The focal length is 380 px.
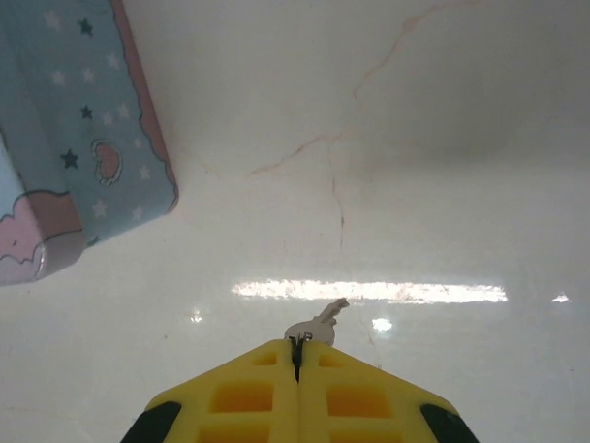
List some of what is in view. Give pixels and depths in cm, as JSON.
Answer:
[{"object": "small pale key", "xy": [320, 325], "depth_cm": 17.3}]

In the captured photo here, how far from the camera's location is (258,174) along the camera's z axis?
0.535 ft

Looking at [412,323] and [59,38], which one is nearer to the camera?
[59,38]

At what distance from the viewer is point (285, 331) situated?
0.182 meters

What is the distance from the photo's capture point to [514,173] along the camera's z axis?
13.2 centimetres

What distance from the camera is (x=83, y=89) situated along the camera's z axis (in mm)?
132

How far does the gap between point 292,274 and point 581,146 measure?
11.7 centimetres

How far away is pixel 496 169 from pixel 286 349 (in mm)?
99

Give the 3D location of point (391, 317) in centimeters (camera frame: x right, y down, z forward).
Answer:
(4.2, 4.1, 16.3)

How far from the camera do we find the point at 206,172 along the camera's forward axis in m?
0.171

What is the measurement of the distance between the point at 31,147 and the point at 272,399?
3.95 inches

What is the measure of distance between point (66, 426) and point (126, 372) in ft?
0.299

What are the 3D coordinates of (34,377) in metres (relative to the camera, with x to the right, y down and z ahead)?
(-0.184, 0.110, 0.264)

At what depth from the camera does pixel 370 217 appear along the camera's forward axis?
0.153m

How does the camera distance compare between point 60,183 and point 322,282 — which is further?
point 322,282

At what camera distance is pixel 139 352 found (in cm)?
22.0

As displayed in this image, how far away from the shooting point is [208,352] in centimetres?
20.3

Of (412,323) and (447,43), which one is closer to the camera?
(447,43)
